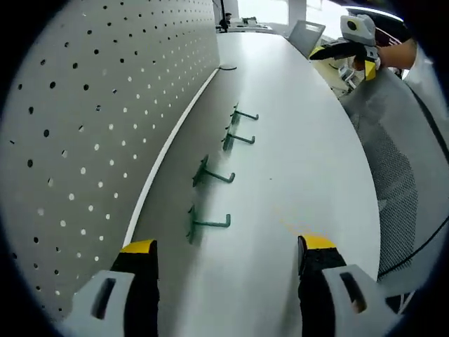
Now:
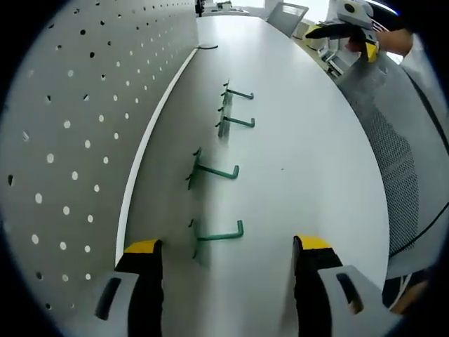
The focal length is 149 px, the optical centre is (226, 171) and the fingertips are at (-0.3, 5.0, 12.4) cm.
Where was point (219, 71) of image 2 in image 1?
[234, 93]
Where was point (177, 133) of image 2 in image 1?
[191, 144]
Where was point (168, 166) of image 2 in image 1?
[180, 168]
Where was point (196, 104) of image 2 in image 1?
[209, 122]
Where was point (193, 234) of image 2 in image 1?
[191, 219]
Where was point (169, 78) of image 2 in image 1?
[189, 98]
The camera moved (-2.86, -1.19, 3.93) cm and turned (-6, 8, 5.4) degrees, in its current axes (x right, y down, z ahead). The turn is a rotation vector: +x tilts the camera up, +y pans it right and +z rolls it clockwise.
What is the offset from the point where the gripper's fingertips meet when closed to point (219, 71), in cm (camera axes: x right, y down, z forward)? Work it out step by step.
Match in image 1: (234, 93)
Lens distortion: too large to triangulate
Estimated depth ≈ 23.2 cm
Right of the camera ≈ -1.2 cm
Down from the camera ≈ -18.5 cm
Offset = (right, down, depth) - fingertips = (-1.2, -18.5, 23.2) - (-0.3, 5.0, 12.4) = (-0.9, -23.5, 10.8) cm
Would closing now pinch that exact spot? no
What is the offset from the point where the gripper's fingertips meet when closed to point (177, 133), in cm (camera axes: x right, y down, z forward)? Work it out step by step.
Match in image 1: (191, 144)
Lens distortion: too large to triangulate
Estimated depth ≈ 16.9 cm
Right of the camera ≈ -5.9 cm
Down from the camera ≈ -4.7 cm
Offset = (right, down, depth) - fingertips = (-5.9, -4.7, 16.9) - (-0.3, 5.0, 12.4) = (-5.6, -9.7, 4.5) cm
Would closing now pinch that exact spot? no
